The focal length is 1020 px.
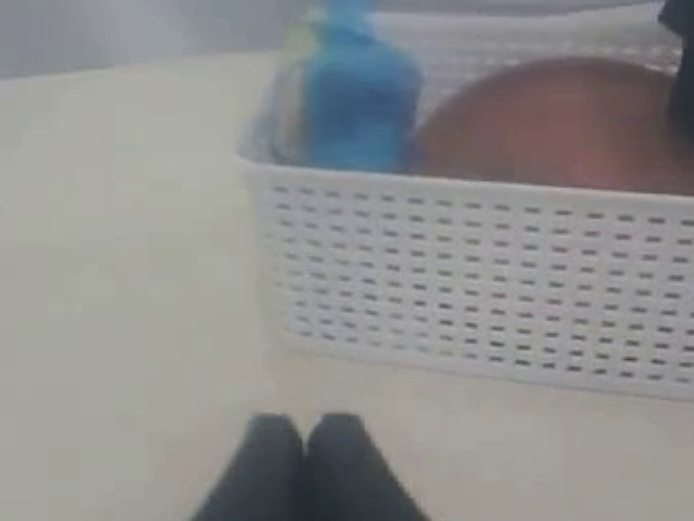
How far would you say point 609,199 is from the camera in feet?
1.114

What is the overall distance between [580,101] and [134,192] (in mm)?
237

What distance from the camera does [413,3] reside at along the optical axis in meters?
0.827

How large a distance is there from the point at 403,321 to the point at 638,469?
0.099 meters

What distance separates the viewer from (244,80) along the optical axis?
2.082 feet

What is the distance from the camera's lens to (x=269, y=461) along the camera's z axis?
0.333 ft

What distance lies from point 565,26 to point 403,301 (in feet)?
0.529

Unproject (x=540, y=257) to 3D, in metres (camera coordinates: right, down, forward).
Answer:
(0.068, -0.001, 0.362)

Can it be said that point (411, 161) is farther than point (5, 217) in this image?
No

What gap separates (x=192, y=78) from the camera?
641 mm

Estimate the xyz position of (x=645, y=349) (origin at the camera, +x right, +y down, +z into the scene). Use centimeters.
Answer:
(10.9, 3.2, 38.2)

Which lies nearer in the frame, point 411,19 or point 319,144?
point 319,144

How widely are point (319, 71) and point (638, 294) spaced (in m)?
0.142

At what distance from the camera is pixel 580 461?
0.364 metres

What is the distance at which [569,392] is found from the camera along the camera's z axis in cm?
39.4

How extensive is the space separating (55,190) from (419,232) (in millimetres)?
248

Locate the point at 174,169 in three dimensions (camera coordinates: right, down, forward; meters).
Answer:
(-0.093, -0.049, 0.546)

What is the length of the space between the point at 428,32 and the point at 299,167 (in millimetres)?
149

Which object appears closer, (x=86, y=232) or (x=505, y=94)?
(x=505, y=94)

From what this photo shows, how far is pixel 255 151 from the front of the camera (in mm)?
381

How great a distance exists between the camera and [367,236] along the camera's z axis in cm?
36.9
